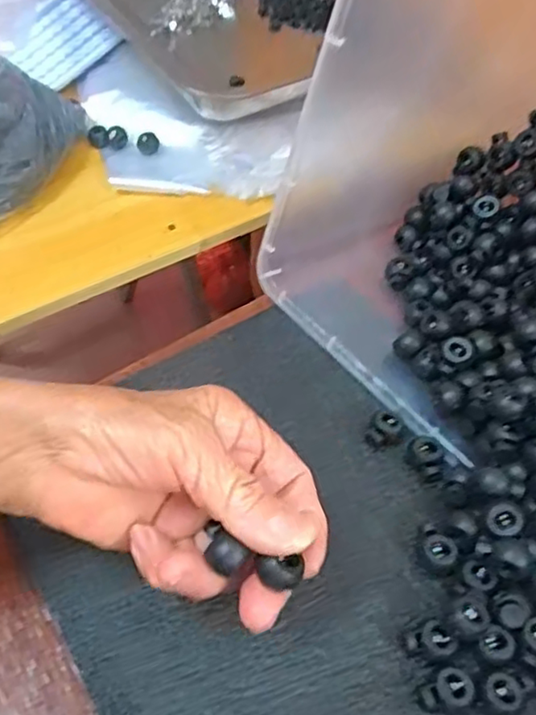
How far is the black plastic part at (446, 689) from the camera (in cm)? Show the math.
Opposite edges: (417, 691), (476, 691)
True size ≈ 2.4 cm
Size in the image = 476 - 417 = 59 px
Focal length ≈ 630 px
Depth = focal length * true size / size in the image = 630 * 2.4 / 59 = 25.6 cm
